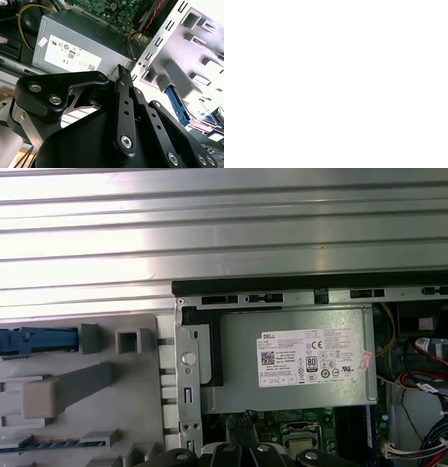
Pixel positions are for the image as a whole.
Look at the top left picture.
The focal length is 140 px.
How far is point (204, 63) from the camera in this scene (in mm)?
353

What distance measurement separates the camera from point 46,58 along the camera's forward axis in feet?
0.675

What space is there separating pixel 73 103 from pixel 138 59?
123mm

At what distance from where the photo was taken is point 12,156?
38.9cm

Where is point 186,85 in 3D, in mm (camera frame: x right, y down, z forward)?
(141, 6, 261)

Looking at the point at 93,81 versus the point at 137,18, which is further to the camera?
the point at 137,18

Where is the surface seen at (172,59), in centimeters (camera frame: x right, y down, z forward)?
(15.7, -6.2, 35.7)

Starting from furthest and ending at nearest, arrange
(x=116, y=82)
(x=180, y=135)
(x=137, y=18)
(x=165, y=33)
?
(x=137, y=18)
(x=165, y=33)
(x=116, y=82)
(x=180, y=135)

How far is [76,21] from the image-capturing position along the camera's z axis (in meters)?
0.230

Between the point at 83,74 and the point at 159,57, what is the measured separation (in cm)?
29.5

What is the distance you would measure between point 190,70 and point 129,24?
0.209 m

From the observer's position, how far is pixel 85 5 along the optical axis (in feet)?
0.962

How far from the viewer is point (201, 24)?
294 millimetres

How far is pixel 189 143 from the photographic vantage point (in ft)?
0.279

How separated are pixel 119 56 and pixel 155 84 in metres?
0.237

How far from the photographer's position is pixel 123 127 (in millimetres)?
72

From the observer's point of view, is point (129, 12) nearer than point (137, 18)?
No
